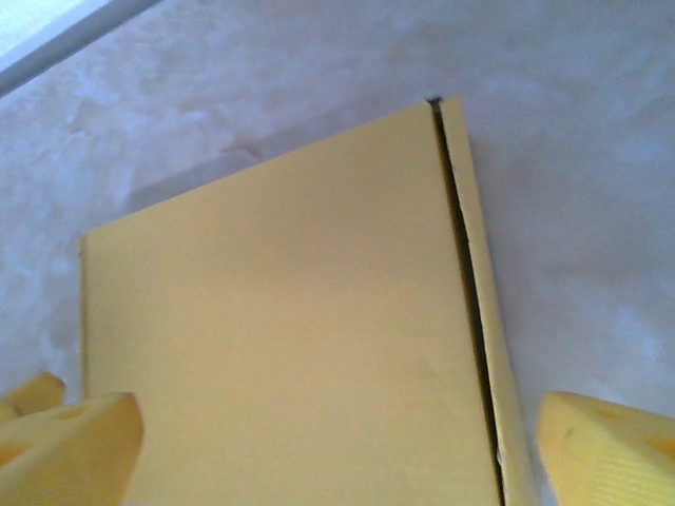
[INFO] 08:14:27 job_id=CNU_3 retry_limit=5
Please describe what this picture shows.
The picture shows a plain, closed cardboard box resting on a pale, mottled surface, with yellow gripper fingers visible at the lower left and lower right edges.
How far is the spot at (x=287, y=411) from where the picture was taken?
Approximately 145 millimeters
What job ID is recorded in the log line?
The recorded job ID is CNU_3.
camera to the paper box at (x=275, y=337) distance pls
Approximately 150 millimeters
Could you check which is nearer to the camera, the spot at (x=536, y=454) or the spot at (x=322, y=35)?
The spot at (x=536, y=454)
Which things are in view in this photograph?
A cardboard box, a pale mottled surface and yellow gripper fingers are in view.
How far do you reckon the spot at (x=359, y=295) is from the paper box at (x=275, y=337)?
Approximately 37 millimeters
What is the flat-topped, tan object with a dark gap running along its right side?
It is a closed cardboard box.
